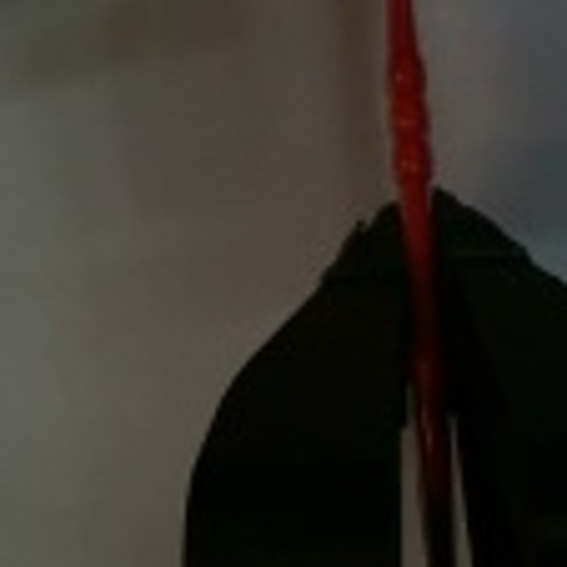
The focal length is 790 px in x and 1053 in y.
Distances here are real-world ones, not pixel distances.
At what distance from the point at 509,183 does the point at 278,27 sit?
5.8 cm

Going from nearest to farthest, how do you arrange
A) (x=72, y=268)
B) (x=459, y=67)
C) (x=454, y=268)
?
(x=454, y=268), (x=459, y=67), (x=72, y=268)

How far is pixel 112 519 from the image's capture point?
20.4 cm

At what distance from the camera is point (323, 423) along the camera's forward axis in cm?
8.2

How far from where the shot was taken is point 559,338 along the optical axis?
0.289 ft

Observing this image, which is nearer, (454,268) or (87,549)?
(454,268)

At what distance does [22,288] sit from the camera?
0.656ft

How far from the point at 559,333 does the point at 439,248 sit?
0.028 m

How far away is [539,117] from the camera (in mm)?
163

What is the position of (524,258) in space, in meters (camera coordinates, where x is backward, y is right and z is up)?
(-0.107, 0.034, 0.003)

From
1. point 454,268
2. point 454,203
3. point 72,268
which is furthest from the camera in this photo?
point 72,268

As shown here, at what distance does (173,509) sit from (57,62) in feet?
0.277

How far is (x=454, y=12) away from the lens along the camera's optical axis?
164mm

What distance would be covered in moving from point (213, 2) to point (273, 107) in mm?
23

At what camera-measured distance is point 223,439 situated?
3.21 inches

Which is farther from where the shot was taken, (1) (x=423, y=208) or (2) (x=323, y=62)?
(2) (x=323, y=62)

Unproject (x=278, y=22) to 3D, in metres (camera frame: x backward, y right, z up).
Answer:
(-0.174, -0.001, 0.044)

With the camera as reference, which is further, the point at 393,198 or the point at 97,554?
the point at 97,554

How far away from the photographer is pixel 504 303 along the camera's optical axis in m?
0.097

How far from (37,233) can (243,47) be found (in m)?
0.061

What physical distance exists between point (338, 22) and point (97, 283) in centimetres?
7.4

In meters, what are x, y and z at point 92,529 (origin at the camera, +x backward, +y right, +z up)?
(-0.206, -0.046, -0.044)

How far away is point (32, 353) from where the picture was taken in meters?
0.202
